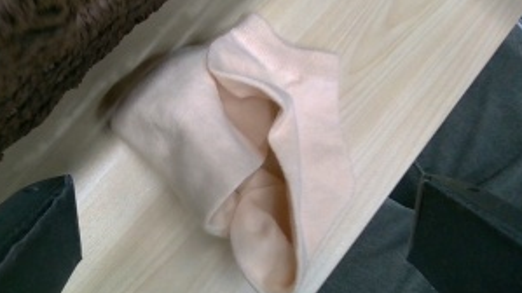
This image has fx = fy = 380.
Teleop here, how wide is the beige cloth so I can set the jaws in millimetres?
130

